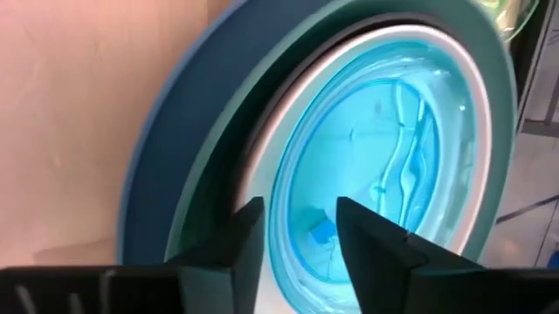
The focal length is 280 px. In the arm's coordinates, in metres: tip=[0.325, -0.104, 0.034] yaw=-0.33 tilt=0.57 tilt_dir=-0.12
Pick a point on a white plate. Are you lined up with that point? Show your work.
White plate: pixel (272, 143)
Going straight down, the gripper lands at: (286, 196)
Error right in the image ~ -0.012 m
Error up in the image ~ 0.025 m
Image right, in the arm's axes = (cos(yaw), sin(yaw)) = (cos(-0.33), sin(-0.33)) = (0.946, -0.324)
Image up, in the arm's axes = (-sin(yaw), cos(yaw)) = (0.324, 0.946)
Move = error right * image right + error up * image up = -0.012 * (0.946, -0.324) + 0.025 * (0.324, 0.946) = (-0.003, 0.028) m
New position = tip + move = (0.325, -0.104) + (-0.003, 0.028) = (0.322, -0.076) m
Length of the move = sqrt((-0.003)**2 + 0.028**2) = 0.028 m
Lined up (within 0.02 m)? 0.028 >= 0.02, so no
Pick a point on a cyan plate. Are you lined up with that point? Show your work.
Cyan plate: pixel (383, 149)
Going straight down, the gripper lands at: (286, 196)
Error right in the image ~ 0.068 m
Error up in the image ~ 0.011 m
Image right, in the arm's axes = (cos(yaw), sin(yaw)) = (cos(-0.33), sin(-0.33)) = (0.946, -0.324)
Image up, in the arm's axes = (-sin(yaw), cos(yaw)) = (0.324, 0.946)
Move = error right * image right + error up * image up = 0.068 * (0.946, -0.324) + 0.011 * (0.324, 0.946) = (0.068, -0.012) m
New position = tip + move = (0.325, -0.104) + (0.068, -0.012) = (0.393, -0.116) m
Length of the move = sqrt(0.068**2 + (-0.012)**2) = 0.069 m
Lined up (within 0.02 m)? 0.069 >= 0.02, so no
